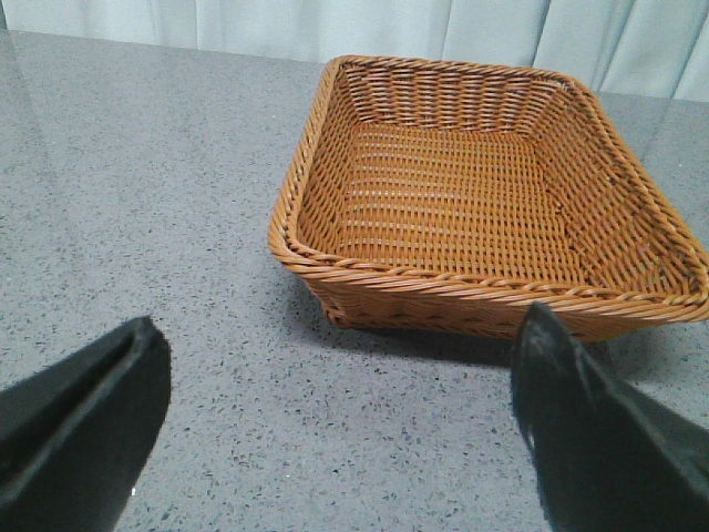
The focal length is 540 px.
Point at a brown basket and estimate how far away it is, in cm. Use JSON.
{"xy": [487, 188], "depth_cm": 45.7}
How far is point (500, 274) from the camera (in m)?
0.366
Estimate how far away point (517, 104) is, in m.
0.540
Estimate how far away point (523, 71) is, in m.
0.530
